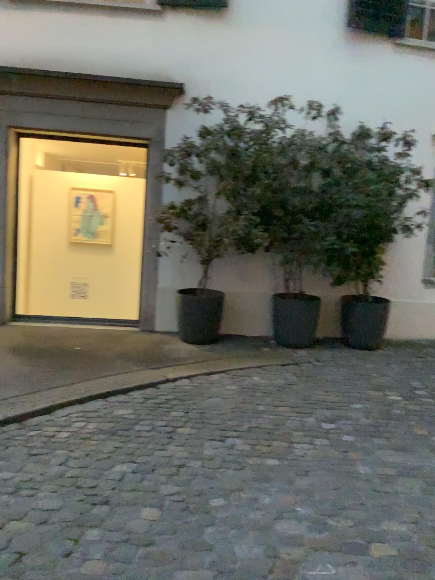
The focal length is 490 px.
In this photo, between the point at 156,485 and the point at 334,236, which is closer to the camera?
the point at 156,485

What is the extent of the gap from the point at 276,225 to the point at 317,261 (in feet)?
1.93

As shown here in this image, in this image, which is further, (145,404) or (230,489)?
(145,404)

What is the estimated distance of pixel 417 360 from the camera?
4844 mm

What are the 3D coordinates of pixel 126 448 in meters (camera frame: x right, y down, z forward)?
(-0.52, 0.91, 2.82)

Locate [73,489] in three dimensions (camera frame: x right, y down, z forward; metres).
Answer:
(-0.69, 0.97, 2.37)

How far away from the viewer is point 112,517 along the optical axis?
7.09ft

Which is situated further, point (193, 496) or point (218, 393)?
point (218, 393)

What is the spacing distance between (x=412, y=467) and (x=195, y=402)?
1.53 meters

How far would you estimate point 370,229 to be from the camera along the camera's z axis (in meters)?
4.78

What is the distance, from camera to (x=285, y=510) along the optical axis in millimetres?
2241

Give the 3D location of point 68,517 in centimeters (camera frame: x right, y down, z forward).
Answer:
(-65, 100, 215)

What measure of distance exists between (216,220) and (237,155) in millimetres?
655

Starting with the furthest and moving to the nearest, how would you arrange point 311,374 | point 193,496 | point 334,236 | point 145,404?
point 334,236, point 311,374, point 145,404, point 193,496

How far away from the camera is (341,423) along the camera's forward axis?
10.7ft

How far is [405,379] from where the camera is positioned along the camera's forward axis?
4256 millimetres

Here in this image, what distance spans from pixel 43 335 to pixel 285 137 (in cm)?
310

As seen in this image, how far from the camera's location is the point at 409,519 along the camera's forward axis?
2.20 meters

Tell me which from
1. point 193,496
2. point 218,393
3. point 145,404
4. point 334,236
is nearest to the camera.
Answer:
point 193,496

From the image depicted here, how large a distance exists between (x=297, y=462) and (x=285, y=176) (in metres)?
2.95

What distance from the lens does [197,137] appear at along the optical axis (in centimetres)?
453

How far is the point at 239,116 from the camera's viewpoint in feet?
14.7

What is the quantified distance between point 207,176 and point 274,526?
3.43 metres
